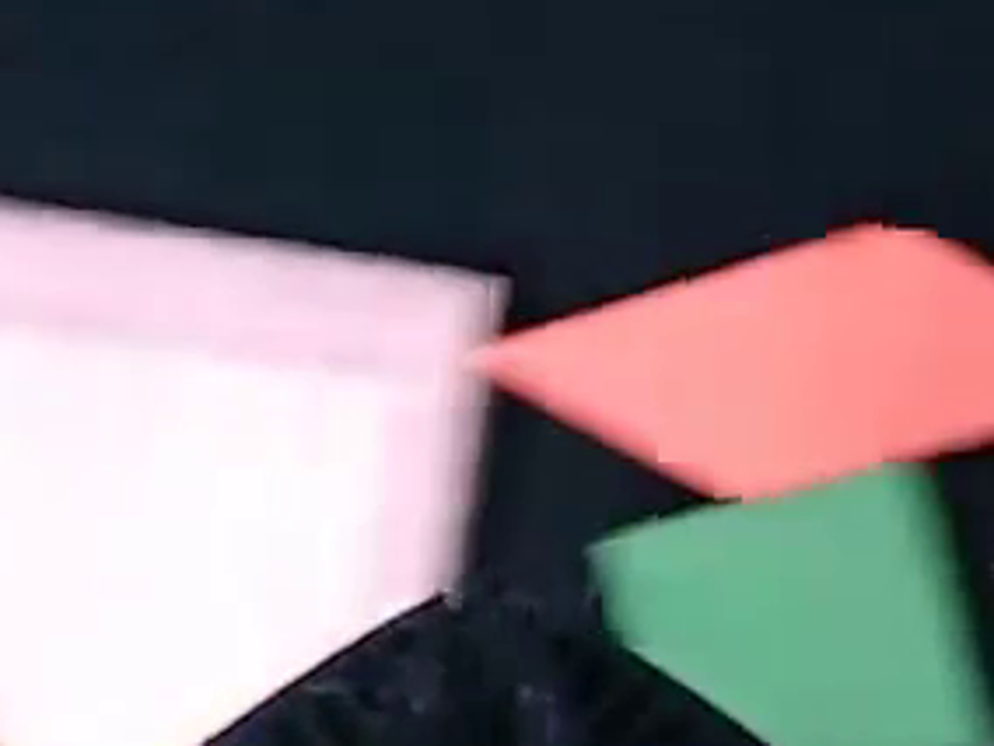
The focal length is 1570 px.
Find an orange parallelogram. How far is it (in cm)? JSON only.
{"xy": [831, 351], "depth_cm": 17.9}
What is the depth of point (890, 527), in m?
0.18
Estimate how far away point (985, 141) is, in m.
0.17
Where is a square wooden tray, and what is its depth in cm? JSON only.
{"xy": [12, 225], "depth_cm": 18.1}
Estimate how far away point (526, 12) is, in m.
0.18
